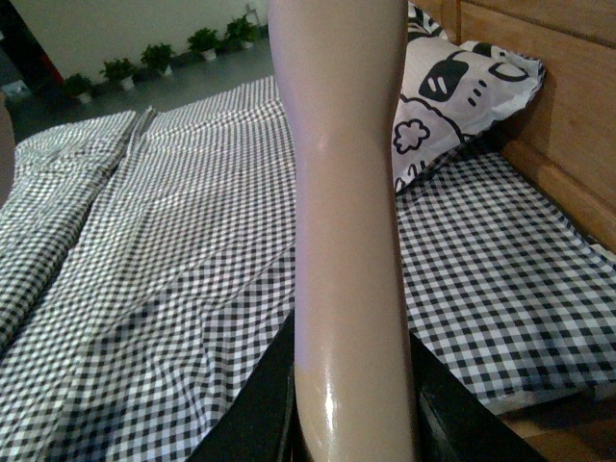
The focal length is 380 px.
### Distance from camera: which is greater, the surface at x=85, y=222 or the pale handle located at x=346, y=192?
The surface at x=85, y=222.

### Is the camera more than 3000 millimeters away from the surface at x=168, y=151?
No.

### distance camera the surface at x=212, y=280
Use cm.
72.9 centimeters.

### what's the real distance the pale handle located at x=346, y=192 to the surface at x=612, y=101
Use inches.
22.9 inches.

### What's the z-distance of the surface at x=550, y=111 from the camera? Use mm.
616 millimeters.

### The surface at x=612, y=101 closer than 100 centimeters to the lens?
Yes.

